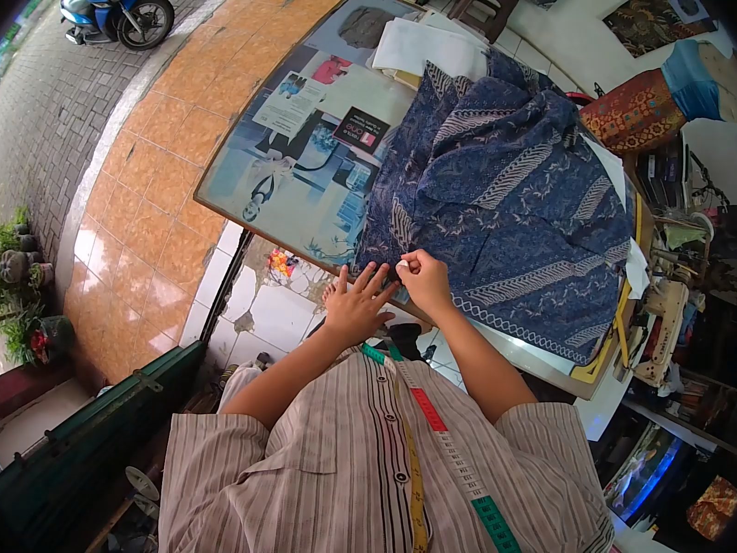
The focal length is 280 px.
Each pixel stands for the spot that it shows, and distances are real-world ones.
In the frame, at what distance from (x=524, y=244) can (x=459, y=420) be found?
458 mm

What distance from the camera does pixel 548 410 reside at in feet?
1.016

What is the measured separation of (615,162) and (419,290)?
0.801 meters

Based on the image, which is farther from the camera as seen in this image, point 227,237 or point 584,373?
point 227,237

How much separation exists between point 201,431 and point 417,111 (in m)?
0.650

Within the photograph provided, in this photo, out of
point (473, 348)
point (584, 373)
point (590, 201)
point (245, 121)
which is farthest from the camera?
point (584, 373)

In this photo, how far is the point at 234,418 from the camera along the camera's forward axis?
11.80 inches

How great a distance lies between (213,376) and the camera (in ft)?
4.386

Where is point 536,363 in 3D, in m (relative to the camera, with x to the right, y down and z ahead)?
(0.444, 0.230, 0.630)

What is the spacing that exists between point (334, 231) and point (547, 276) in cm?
51.1

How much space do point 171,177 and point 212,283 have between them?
2.194 feet

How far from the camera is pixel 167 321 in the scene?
1.321 meters

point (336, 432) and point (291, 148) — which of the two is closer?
point (336, 432)

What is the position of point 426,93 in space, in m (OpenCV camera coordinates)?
(0.119, -0.374, 0.484)

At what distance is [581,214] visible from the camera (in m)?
0.567

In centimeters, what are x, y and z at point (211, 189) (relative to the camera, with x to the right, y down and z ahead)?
(-32.2, -17.9, 49.8)

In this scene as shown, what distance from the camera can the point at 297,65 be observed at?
48.9 centimetres

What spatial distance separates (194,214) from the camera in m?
1.276

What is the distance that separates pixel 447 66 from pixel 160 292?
1.670 metres

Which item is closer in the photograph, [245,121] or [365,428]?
[365,428]

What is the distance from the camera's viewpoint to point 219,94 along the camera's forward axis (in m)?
1.226

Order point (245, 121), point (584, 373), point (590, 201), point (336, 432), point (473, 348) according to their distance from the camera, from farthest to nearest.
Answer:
1. point (584, 373)
2. point (590, 201)
3. point (245, 121)
4. point (473, 348)
5. point (336, 432)

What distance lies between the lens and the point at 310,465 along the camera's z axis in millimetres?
195
